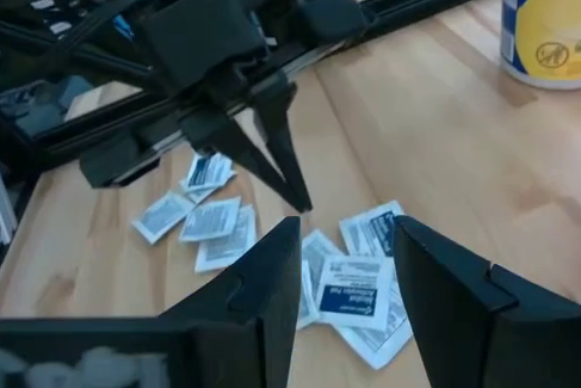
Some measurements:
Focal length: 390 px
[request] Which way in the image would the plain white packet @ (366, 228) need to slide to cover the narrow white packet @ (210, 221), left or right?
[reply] left
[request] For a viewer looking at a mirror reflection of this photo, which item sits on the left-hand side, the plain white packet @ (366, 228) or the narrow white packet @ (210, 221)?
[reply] the plain white packet
